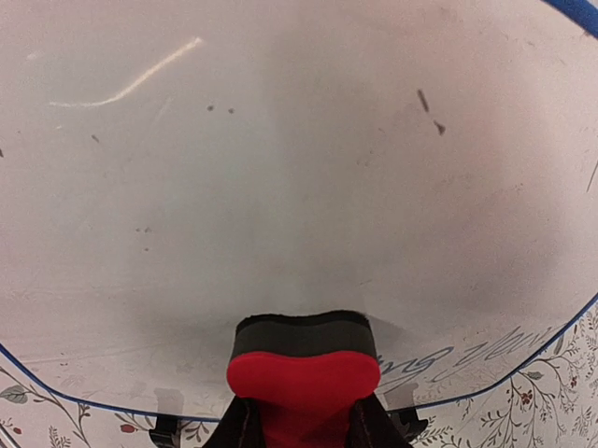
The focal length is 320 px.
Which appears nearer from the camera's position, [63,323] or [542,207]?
[542,207]

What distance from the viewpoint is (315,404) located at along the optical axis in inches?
2.89

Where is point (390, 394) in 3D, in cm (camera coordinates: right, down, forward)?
(4.4, 8.4, 13.7)

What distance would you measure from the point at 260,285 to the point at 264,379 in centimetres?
2.3

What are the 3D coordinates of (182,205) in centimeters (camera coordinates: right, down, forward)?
(-2.2, -0.3, 5.6)

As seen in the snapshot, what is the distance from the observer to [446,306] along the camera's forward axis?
0.09 meters

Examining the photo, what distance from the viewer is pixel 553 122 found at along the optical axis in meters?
0.05

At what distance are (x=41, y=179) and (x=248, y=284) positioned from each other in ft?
0.17

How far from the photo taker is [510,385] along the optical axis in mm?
212

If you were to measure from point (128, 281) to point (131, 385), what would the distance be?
0.08 meters

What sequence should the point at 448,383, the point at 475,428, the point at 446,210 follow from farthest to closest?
the point at 475,428
the point at 448,383
the point at 446,210

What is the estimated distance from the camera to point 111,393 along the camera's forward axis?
0.12m

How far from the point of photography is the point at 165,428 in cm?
14.3

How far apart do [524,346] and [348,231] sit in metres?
0.14

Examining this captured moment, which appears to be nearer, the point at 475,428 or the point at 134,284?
the point at 134,284

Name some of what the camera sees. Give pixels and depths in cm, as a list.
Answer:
- red block (305, 375): 6.9 cm

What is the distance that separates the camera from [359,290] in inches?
2.94

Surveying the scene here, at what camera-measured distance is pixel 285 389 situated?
71 millimetres
